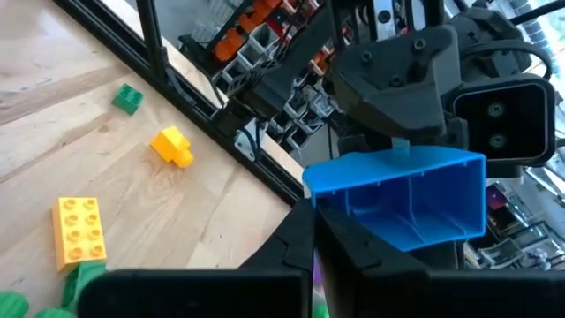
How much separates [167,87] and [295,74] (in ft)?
0.728

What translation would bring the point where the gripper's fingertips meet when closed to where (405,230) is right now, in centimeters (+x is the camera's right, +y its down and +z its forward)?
(4.0, 1.1, 0.9)

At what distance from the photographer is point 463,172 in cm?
11.1

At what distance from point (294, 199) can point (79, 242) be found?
38.8cm

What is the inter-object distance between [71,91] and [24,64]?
0.173 ft

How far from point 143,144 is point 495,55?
406 mm

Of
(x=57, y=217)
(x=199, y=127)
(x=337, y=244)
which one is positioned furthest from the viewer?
(x=199, y=127)

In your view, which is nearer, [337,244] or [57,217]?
[337,244]

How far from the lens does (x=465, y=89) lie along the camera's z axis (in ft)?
0.556

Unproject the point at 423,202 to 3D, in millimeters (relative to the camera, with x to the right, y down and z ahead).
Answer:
(62, 19, 127)

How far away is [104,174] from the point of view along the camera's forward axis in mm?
328

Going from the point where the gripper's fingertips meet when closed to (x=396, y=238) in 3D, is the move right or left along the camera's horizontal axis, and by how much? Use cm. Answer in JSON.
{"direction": "right", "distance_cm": 3.5}

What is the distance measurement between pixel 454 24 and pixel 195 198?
0.359 meters

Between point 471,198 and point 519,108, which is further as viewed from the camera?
point 519,108

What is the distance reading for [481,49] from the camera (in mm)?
205

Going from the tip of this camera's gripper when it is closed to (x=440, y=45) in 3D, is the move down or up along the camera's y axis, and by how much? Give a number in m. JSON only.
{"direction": "up", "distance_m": 0.074}

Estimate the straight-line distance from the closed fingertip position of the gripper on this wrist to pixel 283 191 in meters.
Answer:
0.469

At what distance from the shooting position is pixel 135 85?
462 mm

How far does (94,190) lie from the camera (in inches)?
12.13

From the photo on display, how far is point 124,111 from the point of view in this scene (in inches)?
16.15

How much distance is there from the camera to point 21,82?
32.2 cm

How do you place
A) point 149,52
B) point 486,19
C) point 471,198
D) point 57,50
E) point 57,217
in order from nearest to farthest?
1. point 471,198
2. point 486,19
3. point 57,217
4. point 57,50
5. point 149,52

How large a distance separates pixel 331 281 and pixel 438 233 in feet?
0.199

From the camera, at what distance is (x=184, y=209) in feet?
1.256

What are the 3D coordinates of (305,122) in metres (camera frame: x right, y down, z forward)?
(0.157, -0.279, 2.122)

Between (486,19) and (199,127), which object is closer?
(486,19)

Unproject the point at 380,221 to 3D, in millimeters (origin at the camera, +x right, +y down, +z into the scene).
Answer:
(42, 26, 123)
